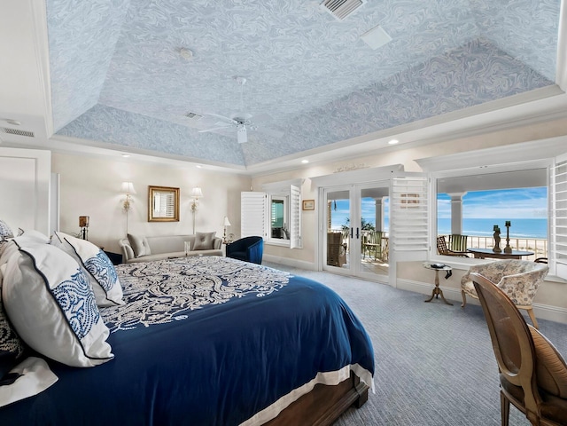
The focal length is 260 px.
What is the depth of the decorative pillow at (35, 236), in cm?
177.8
